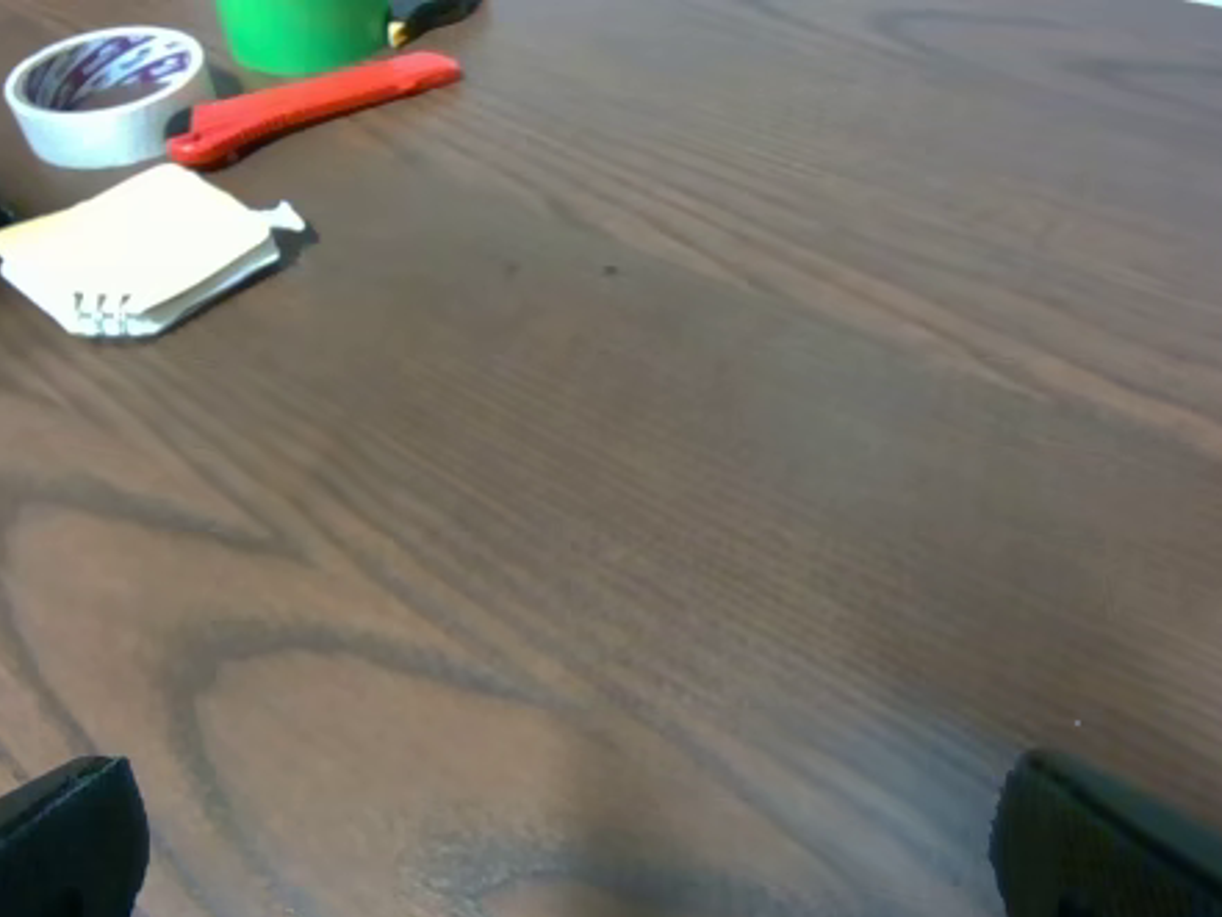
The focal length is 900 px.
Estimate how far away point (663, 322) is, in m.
0.32
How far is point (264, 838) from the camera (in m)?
0.21
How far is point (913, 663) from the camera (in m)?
0.23
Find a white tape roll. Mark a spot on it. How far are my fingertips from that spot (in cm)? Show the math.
Where the fingertips would meet: at (560, 825), depth: about 9.5 cm
White tape roll: at (117, 56), depth: about 43.4 cm
Forward = object depth - fingertip depth = 43.4 - 9.5 = 33.9 cm
Right of the fingertips: about -21.6 cm
Down from the fingertips: about -24.8 cm
Straight-line distance = sqrt(forward^2 + right^2 + down^2) = sqrt(33.9^2 + (-21.6)^2 + (-24.8)^2) = 47.2 cm
